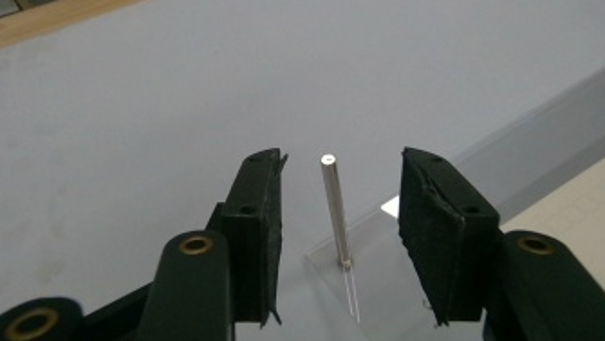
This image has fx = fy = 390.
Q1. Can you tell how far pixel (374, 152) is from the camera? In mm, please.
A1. 228

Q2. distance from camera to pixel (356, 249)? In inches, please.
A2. 7.7

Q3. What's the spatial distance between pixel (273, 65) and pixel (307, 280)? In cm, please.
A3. 14.7

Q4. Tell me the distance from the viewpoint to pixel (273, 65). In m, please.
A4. 0.263

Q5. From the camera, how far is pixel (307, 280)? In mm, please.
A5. 188

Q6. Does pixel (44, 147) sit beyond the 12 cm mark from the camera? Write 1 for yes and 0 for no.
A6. 1

